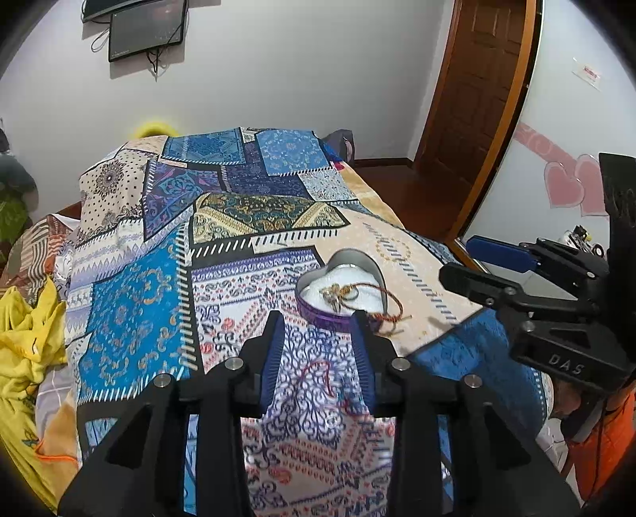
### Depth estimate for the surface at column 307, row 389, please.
20 cm

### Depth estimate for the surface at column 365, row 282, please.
27 cm

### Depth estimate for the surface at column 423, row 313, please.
26 cm

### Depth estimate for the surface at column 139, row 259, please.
32 cm

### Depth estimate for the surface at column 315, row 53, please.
108 cm

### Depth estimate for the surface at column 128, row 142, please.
49 cm

